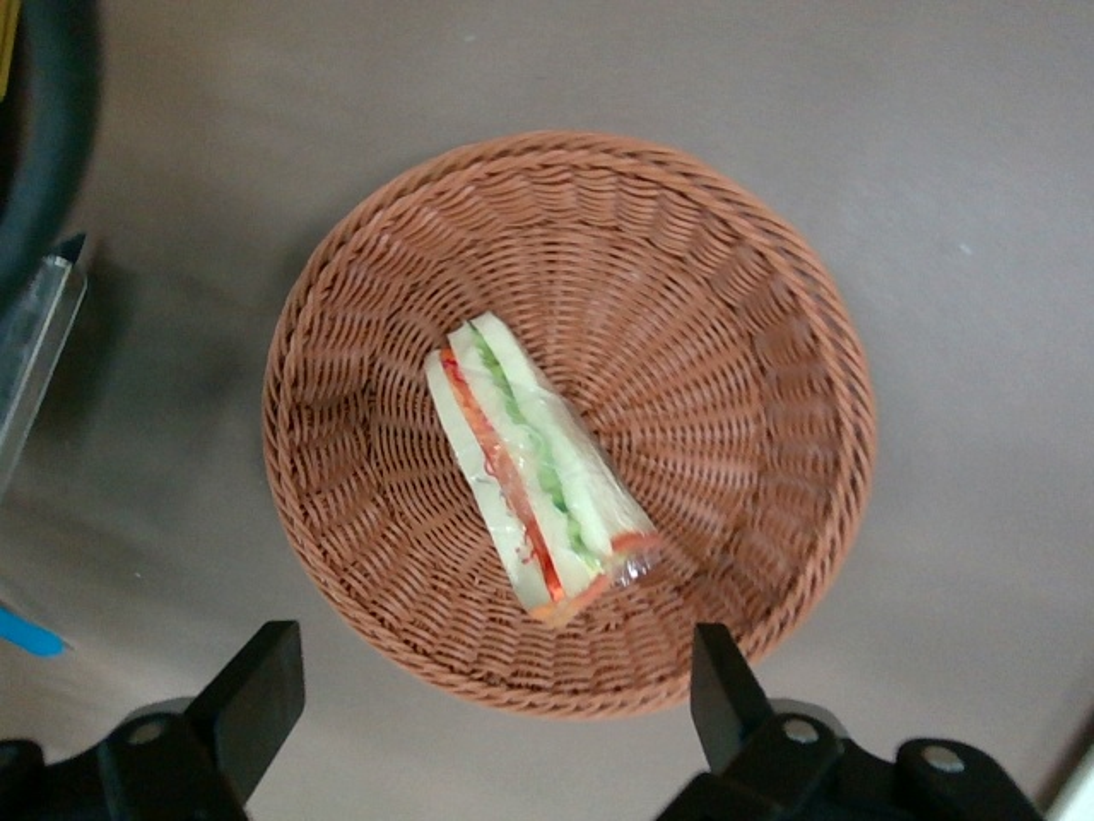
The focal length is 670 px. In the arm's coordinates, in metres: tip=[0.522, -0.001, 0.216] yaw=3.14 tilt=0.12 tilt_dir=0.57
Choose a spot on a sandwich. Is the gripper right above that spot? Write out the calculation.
Sandwich: at (534, 471)
Spot straight below the gripper: (547, 487)
Error right in the image ≈ -0.006 m
Error up in the image ≈ 0.004 m
Image right, in the arm's axes = (cos(yaw), sin(yaw)) = (cos(3.14), sin(3.14)) = (-1.000, 0.002)
Image up, in the arm's axes = (-sin(yaw), cos(yaw)) = (-0.002, -1.000)
Move = error right × image right + error up × image up = -0.006 × (-1.000, 0.002) + 0.004 × (-0.002, -1.000) = (0.006, -0.004) m
Goal = tip + move = (0.522, -0.001) + (0.006, -0.004) = (0.528, -0.005) m
Distance to move = √(0.006² + (-0.004)²) = 0.007 m
Lined up (within 0.02 m)? 0.007 < 0.02, so yes
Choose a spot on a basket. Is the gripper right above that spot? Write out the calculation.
Basket: at (718, 325)
Spot straight below the gripper: (547, 487)
Error right in the image ≈ 0.078 m
Error up in the image ≈ 0.056 m
Image right, in the arm's axes = (cos(yaw), sin(yaw)) = (cos(3.14), sin(3.14)) = (-1.000, 0.002)
Image up, in the arm's axes = (-sin(yaw), cos(yaw)) = (-0.002, -1.000)
Move = error right × image right + error up × image up = 0.078 × (-1.000, 0.002) + 0.056 × (-0.002, -1.000) = (-0.078, -0.056) m
Goal = tip + move = (0.522, -0.001) + (-0.078, -0.056) = (0.444, -0.057) m
Distance to move = √((-0.078)² + (-0.056)²) = 0.096 m
Lined up (within 0.02 m)? 0.096 ≥ 0.02, so no
